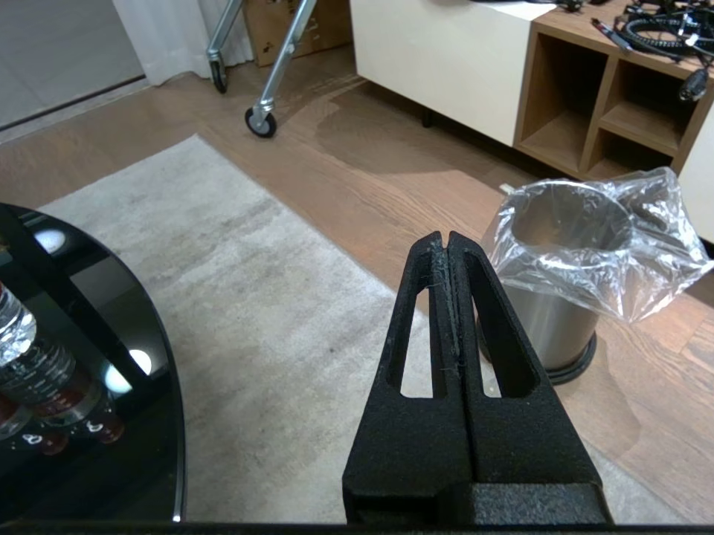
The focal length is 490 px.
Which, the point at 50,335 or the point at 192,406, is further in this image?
the point at 192,406

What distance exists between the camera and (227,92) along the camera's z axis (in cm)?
177.1

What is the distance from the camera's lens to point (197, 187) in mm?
1387

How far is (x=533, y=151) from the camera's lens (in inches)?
45.54

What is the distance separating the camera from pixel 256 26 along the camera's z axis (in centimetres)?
181.5

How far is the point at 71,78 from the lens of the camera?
1.791 meters

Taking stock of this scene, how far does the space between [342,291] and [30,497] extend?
28.81 inches

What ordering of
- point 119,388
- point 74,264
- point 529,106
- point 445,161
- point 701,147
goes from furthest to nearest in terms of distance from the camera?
point 445,161, point 529,106, point 701,147, point 74,264, point 119,388

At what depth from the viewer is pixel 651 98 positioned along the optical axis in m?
0.976

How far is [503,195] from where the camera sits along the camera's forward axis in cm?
125.8

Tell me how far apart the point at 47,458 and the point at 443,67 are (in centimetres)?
116.6

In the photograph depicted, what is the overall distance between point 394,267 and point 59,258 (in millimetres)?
682

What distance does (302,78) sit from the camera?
1792 millimetres

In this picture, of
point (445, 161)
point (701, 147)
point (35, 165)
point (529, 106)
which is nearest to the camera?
point (701, 147)

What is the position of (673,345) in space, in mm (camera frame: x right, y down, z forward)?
(616, 153, 888)

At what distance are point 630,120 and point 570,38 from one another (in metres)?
0.204

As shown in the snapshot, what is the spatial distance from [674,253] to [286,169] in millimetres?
1053

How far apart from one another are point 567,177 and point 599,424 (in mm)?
703

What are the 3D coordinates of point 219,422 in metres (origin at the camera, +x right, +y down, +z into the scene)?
(-0.245, 0.281, 0.898)

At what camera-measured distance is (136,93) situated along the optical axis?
1813 mm

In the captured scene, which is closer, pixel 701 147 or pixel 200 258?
pixel 701 147

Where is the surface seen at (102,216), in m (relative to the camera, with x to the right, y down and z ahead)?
(-0.664, -0.132, 1.346)

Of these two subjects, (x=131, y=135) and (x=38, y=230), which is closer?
(x=38, y=230)
